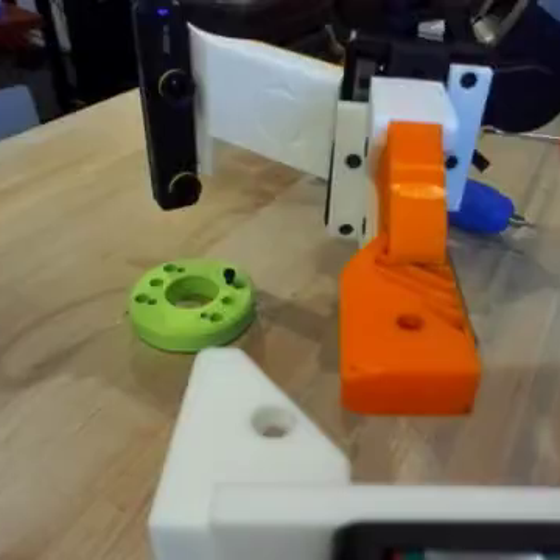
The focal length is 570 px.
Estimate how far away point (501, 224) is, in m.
0.513
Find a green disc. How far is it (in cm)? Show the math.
Position in the image: (192, 301)
Edge pixels: (129, 306), (254, 306)
Apparent size = 254 - 129 = 125 px
Real size: about 8.6 cm
Depth = focal length * real size / apparent size = 570 * 8.6 / 125 = 39.2 cm
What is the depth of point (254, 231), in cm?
51.7
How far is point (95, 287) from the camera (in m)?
0.439
